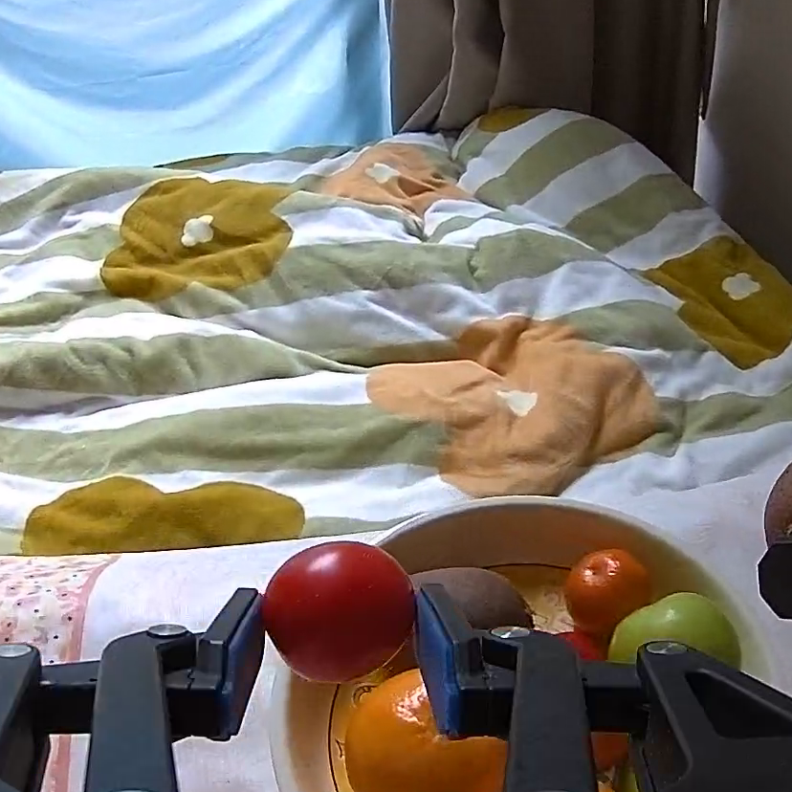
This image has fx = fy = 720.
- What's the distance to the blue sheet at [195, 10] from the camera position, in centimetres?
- Roughly 117.3 centimetres.
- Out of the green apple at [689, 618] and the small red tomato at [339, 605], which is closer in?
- The small red tomato.
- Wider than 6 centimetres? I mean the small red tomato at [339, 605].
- No.
